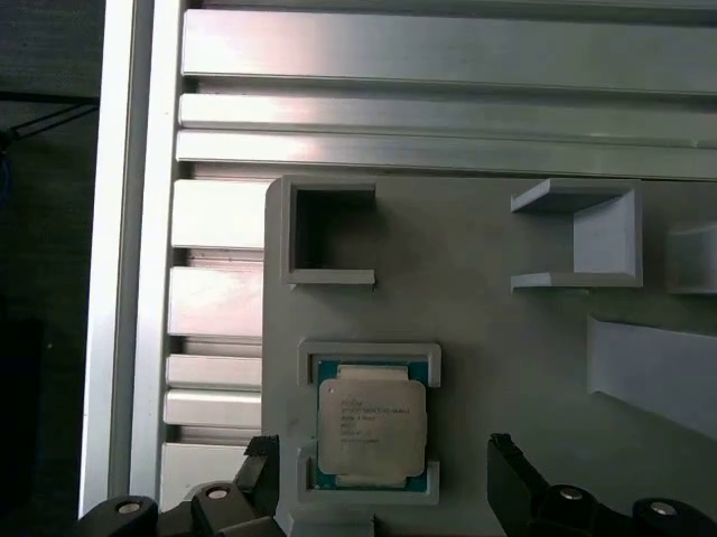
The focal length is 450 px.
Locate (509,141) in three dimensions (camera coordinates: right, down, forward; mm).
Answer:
(70, -60, 202)

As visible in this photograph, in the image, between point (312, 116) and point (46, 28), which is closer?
point (312, 116)

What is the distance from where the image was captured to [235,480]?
11.1 centimetres

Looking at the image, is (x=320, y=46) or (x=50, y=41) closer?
(x=320, y=46)

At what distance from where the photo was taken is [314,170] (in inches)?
8.00

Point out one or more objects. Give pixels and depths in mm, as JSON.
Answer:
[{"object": "cpu", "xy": [372, 426], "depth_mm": 178}, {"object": "grey fixture plate", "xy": [494, 323], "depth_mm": 192}]

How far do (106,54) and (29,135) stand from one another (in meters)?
1.015

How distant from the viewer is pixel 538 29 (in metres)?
0.203

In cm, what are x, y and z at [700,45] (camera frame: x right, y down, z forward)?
(15.8, -10.5, 20.3)

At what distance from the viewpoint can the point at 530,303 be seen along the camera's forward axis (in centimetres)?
19.3

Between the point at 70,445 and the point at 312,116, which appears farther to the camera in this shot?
the point at 70,445

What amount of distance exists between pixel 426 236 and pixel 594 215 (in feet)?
0.221

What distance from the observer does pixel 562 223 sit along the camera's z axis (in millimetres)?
193

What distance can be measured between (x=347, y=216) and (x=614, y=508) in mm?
171

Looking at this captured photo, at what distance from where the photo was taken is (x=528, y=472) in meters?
0.116

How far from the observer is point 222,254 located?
204 mm

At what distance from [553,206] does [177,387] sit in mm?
182

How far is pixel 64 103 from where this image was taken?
0.921m
